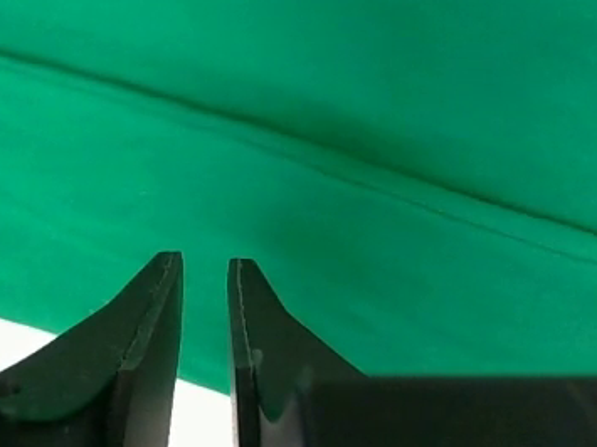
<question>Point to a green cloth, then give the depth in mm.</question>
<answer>(281, 22), 185 mm</answer>
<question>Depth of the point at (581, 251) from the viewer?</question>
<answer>~208 mm.</answer>
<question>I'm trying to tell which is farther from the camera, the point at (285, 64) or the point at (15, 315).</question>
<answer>The point at (15, 315).</answer>
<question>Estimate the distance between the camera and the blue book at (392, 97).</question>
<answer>Not found.</answer>
